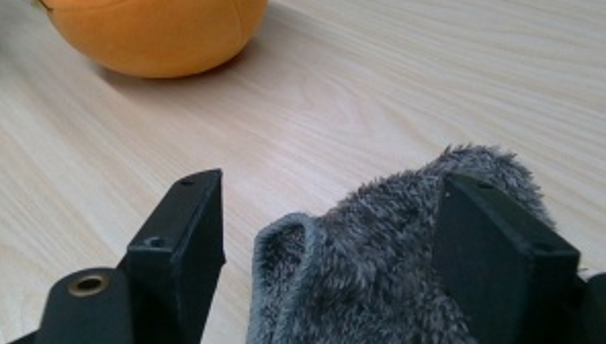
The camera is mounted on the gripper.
What distance separates the grey cloth located at (385, 334) from the camera?
13.7 cm
What is the distance between the camera and pixel (195, 97)?
26.3 cm
Between the grey cloth located at (385, 334) and pixel (195, 97), how far is it?
18.1 cm
How much is the distance from pixel (234, 332) to pixel (207, 130)?
11.7 cm
Looking at this photo, what's the depth of pixel (27, 187)?
22.1 cm
